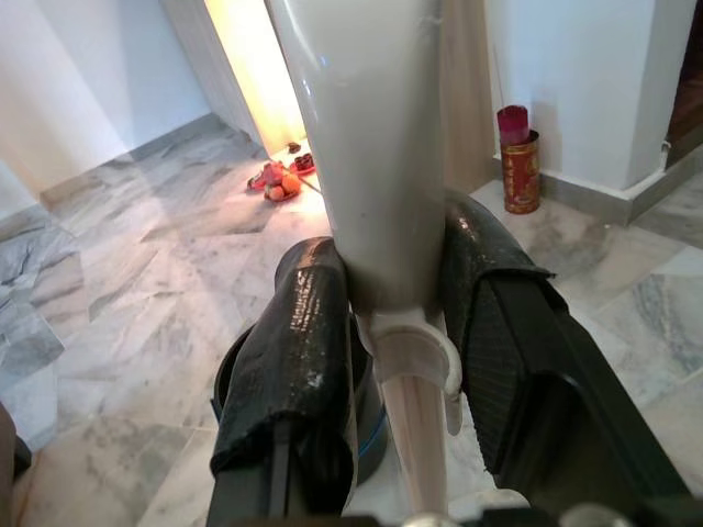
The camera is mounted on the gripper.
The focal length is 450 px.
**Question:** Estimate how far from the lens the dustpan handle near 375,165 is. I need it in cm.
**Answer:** Approx. 6.7 centimetres

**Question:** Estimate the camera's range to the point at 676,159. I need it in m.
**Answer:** Approx. 1.186 metres

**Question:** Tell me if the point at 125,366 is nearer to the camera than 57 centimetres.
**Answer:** No

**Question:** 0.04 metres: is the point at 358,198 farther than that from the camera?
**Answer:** Yes

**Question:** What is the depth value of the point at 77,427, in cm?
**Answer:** Approx. 116.3 centimetres

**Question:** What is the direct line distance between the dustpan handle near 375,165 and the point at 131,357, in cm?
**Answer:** Approx. 145.5 centimetres

